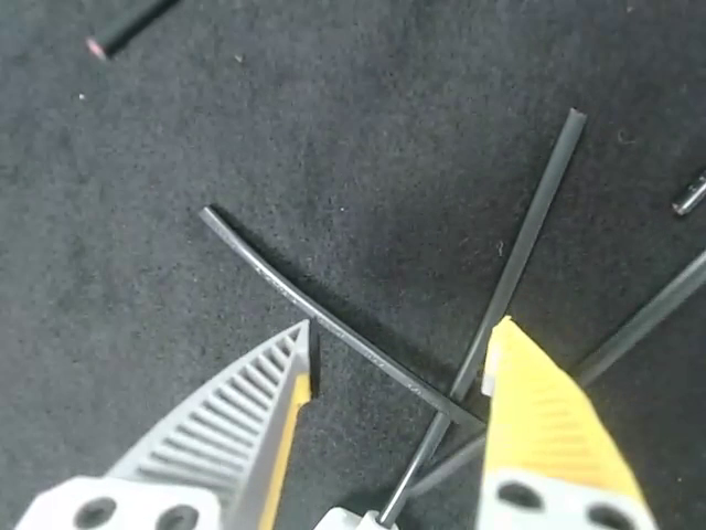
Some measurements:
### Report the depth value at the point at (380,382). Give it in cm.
About 15.2 cm

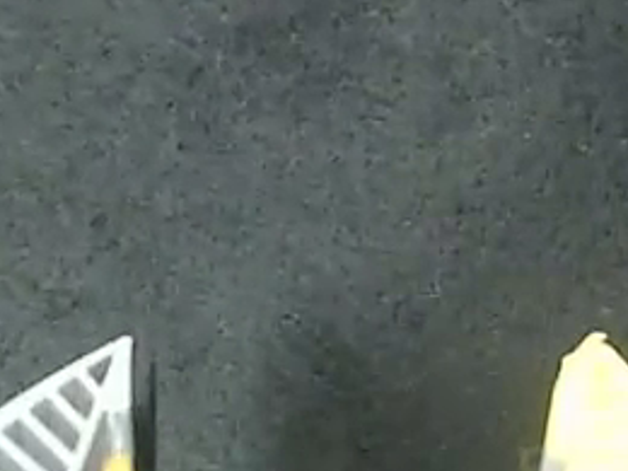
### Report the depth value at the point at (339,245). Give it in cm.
About 16.2 cm

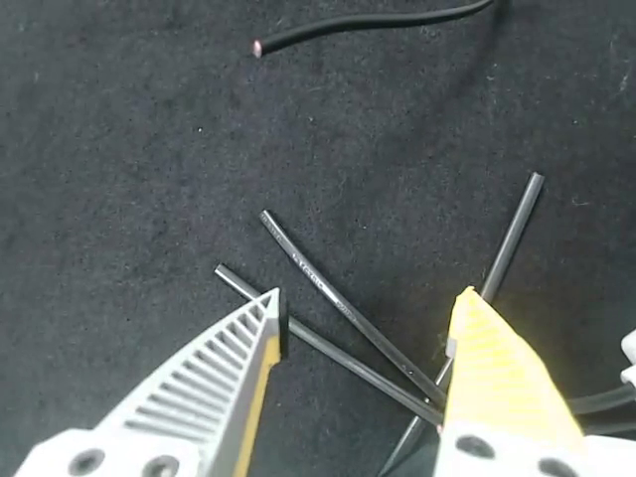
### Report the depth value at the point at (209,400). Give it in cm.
About 8.7 cm

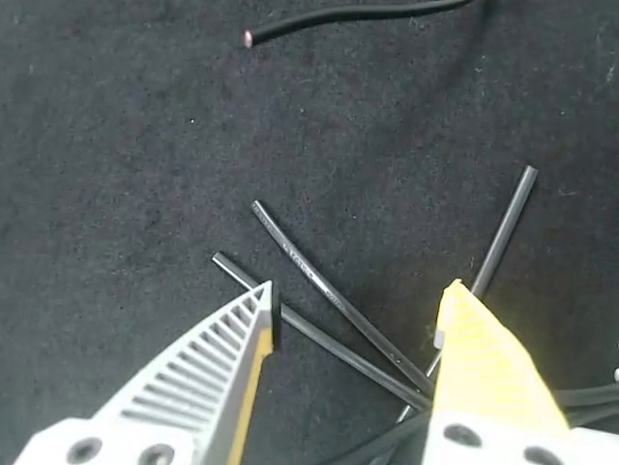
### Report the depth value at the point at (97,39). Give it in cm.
About 19.0 cm

